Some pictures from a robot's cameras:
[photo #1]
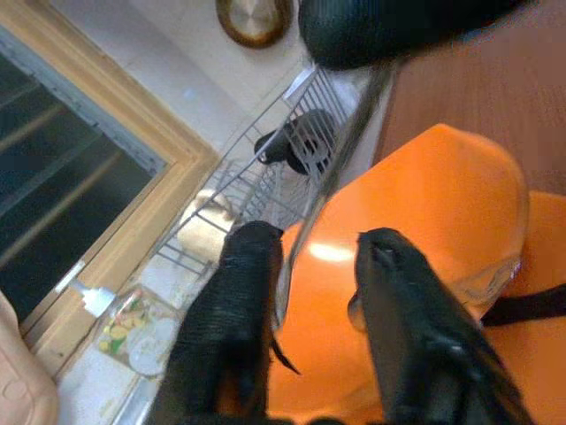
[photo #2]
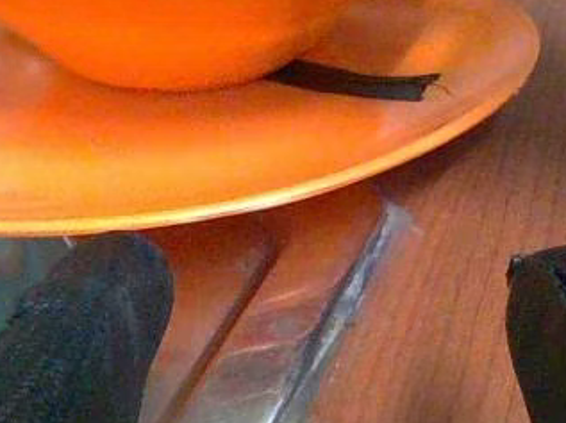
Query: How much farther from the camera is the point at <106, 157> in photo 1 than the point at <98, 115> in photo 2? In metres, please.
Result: 0.45 m.
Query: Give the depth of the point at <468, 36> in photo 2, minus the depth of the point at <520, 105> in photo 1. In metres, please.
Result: -0.06 m.
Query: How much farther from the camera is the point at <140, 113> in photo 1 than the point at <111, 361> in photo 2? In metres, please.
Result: 0.59 m.
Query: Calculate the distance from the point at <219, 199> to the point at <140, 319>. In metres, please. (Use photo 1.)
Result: 0.19 m.
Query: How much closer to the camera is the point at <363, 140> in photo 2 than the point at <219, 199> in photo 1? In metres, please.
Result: 0.30 m.
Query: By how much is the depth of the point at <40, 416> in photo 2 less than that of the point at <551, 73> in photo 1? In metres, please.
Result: 0.22 m.
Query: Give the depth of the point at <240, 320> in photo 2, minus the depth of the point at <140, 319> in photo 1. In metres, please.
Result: -0.22 m.
